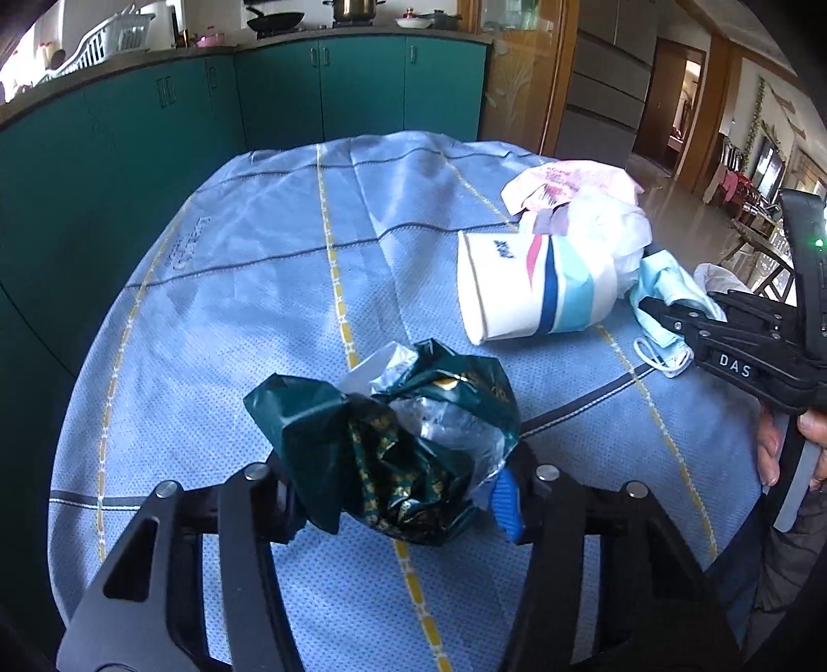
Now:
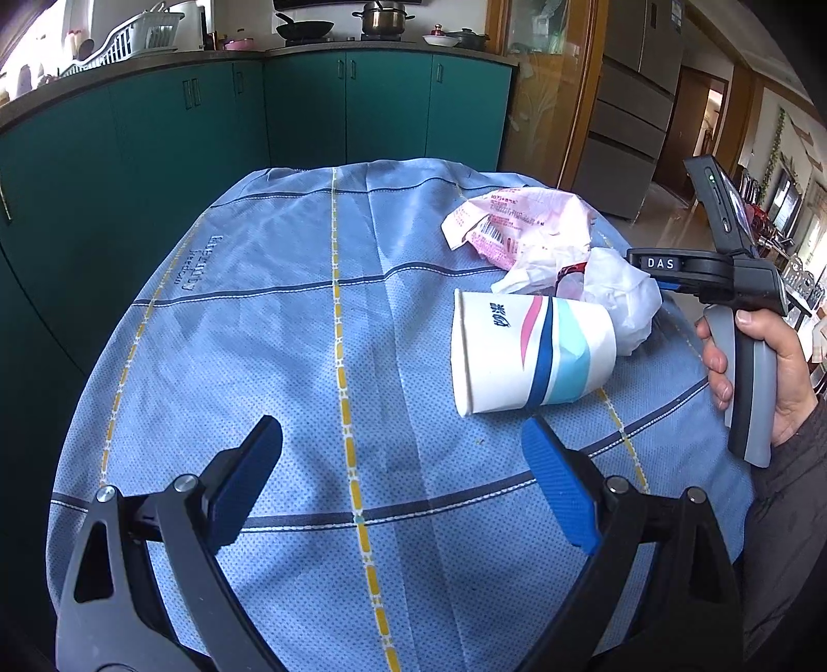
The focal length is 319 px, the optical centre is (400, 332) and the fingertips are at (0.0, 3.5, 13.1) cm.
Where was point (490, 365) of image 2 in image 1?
[500, 290]
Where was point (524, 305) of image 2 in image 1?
[526, 240]
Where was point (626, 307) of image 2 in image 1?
[618, 239]
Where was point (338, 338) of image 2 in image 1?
[338, 298]
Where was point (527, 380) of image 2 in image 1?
[537, 304]
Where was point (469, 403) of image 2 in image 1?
[483, 327]
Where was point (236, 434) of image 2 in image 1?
[239, 402]
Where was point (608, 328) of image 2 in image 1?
[607, 260]
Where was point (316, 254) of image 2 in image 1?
[308, 223]
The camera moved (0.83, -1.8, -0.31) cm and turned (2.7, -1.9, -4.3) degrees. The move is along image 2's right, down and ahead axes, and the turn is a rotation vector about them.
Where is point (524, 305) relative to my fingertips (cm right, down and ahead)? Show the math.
Same point in image 1: (526, 240)
Lens distortion: too large to triangulate
Estimated depth ≈ 15.8 cm
Right of the camera ≈ 6.5 cm
Down from the camera ≈ -1.4 cm
Offset = (right, down, depth) − fingertips = (6.5, -1.4, 15.8) − (0.0, 3.5, 13.1) = (6.5, -4.9, 2.7) cm
Would the fingertips close on that exact spot? no
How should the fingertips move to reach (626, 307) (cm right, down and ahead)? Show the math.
Same point in image 1: (618, 239)
Lens distortion: too large to triangulate
Estimated depth ≈ 15.9 cm
Right of the camera ≈ 13.9 cm
Down from the camera ≈ -1.5 cm
Offset = (right, down, depth) − fingertips = (13.9, -1.5, 15.9) − (0.0, 3.5, 13.1) = (13.9, -5.0, 2.8) cm
Would the fingertips close on that exact spot? no
